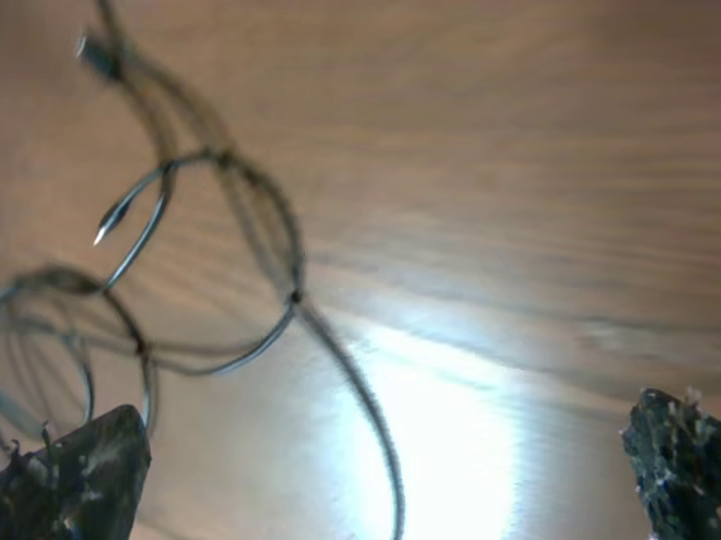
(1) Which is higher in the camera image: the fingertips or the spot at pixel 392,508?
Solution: In the camera image, the fingertips appear higher than the spot at pixel 392,508.
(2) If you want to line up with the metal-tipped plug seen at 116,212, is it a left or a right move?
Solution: I'd say left.
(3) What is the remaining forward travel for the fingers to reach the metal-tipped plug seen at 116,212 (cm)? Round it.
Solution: About 25 centimeters along the axis.
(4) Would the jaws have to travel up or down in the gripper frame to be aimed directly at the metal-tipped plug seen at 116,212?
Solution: Move the gripper down.
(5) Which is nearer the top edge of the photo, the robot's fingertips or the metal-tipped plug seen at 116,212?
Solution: The metal-tipped plug seen at 116,212 is closer to the top edge than the robot's fingertips.
